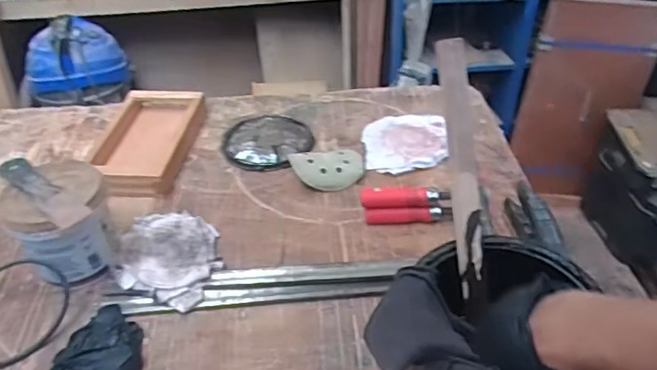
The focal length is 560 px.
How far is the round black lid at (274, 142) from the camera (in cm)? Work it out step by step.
Opposite edges: (221, 150), (312, 132)
Physical size: about 15.9 cm
Apparent size = sqrt((312 - 221)^2 + (150 - 132)^2) = 93 px
Distance = focal length * physical size / apparent size = 560 * 15.9 / 93 = 95.7 cm
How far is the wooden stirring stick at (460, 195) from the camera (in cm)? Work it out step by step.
Opposite edges: (448, 38), (478, 313)
Physical size: about 23.9 cm
Apparent size = sqrt((478 - 448)^2 + (313 - 38)^2) = 277 px
Distance = focal length * physical size / apparent size = 560 * 23.9 / 277 = 48.3 cm
